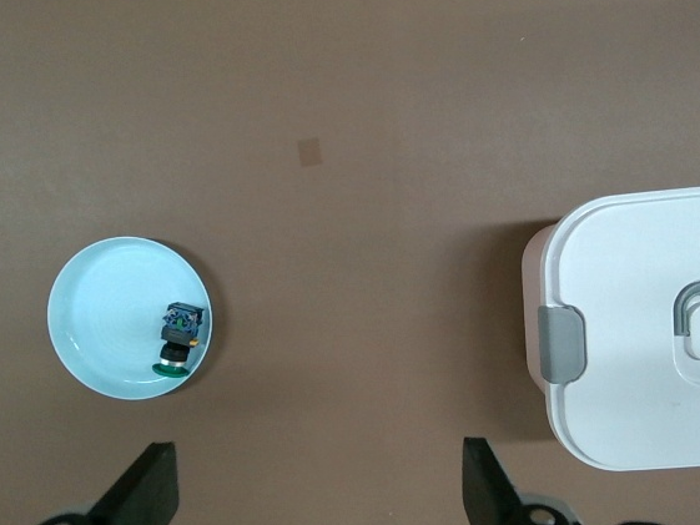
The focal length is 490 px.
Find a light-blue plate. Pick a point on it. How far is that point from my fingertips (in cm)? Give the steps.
Where the fingertips would meet: at (322, 448), depth ≈ 16.4 cm
Light-blue plate: at (112, 294), depth ≈ 55.3 cm
Forward = object depth − fingertip depth = 55.3 − 16.4 = 38.9 cm
Right of the fingertips ≈ -26.6 cm
Down from the fingertips ≈ -2.9 cm
Distance = √(forward² + right² + down²) = √(38.9² + (-26.6)² + (-2.9)²) = 47.2 cm
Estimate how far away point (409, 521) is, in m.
0.569
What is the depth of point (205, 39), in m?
0.528
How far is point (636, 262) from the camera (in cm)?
38.9
